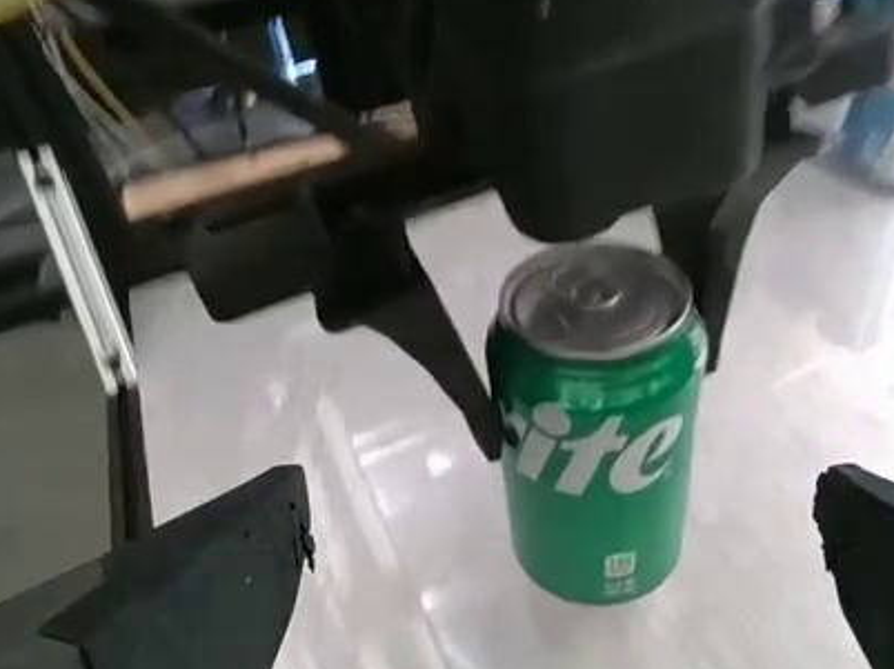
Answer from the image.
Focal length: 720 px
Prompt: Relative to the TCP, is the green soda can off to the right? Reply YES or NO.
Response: YES

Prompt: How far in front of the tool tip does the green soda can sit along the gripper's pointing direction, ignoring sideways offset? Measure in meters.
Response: 0.086

